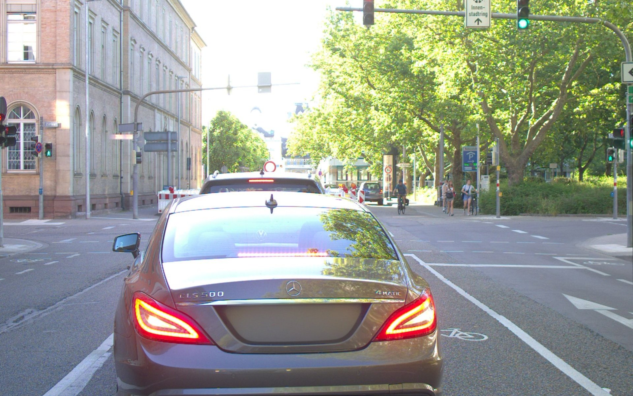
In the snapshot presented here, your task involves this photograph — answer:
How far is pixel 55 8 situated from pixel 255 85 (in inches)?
350

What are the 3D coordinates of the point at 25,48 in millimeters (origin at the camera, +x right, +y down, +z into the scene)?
(-11497, -5771, 44960)

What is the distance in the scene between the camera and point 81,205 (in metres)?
44.3

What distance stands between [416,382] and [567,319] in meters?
7.33

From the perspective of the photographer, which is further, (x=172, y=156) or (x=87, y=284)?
(x=172, y=156)

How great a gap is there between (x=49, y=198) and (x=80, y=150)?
2.23m

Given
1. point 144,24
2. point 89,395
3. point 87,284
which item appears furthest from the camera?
point 144,24

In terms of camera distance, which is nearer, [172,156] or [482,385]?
[482,385]

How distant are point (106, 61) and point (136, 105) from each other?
682cm

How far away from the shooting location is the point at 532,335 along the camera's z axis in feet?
37.0

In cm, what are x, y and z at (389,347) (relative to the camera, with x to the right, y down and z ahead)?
(39, 78, 579)

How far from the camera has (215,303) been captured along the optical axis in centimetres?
566

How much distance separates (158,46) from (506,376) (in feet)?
187

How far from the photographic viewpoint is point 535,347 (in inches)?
411

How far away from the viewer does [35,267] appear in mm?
20658

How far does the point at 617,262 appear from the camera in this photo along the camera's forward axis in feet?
73.9

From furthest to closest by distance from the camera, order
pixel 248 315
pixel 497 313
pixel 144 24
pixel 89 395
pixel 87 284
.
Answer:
1. pixel 144 24
2. pixel 87 284
3. pixel 497 313
4. pixel 89 395
5. pixel 248 315

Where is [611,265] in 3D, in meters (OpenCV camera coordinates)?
(5.73, 1.36, 21.78)

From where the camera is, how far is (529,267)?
67.7ft

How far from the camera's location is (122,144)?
54.1 metres

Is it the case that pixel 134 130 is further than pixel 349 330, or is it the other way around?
pixel 134 130

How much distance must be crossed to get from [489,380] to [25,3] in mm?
38944

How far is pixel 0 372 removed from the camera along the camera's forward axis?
9.27 meters
